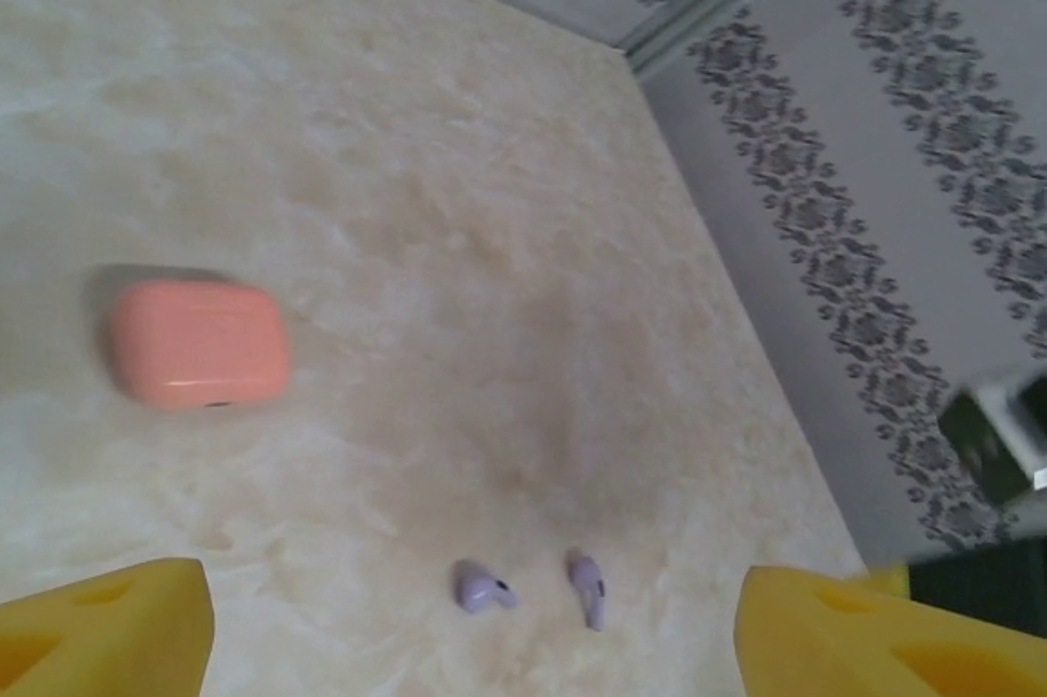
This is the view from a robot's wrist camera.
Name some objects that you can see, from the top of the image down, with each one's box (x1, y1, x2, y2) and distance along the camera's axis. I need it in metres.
- pink earbud case: [111, 280, 290, 410], 0.232 m
- purple earbud: [568, 555, 606, 632], 0.340 m
- purple earbud: [455, 561, 519, 614], 0.290 m

